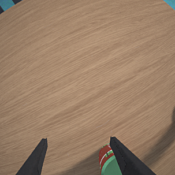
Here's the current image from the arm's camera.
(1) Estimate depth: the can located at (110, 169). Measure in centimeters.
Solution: Roughly 15.7 cm from the viewpoint.
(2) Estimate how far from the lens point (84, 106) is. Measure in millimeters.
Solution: About 309 mm from the camera.
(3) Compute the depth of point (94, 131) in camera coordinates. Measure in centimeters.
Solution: Depth: 28.9 cm.
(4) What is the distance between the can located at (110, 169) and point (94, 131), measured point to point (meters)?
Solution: They're about 0.135 m apart.
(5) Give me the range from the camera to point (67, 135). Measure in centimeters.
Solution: Estimated at 28.9 cm.
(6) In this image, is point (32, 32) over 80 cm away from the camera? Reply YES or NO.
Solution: NO.
